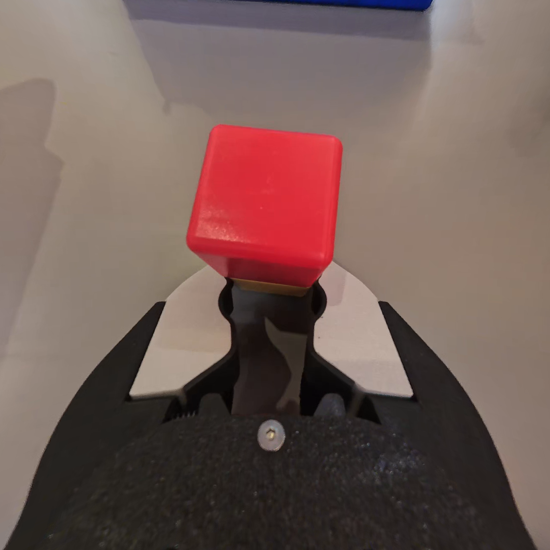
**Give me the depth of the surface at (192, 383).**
about 6.3 centimeters

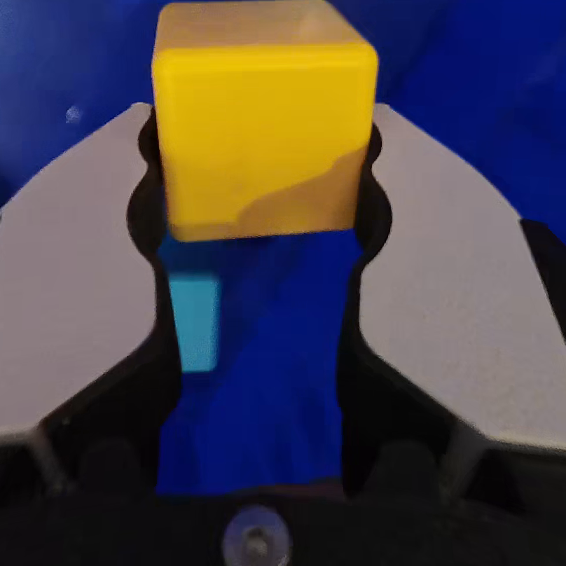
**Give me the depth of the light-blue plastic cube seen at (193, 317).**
about 17.6 centimeters

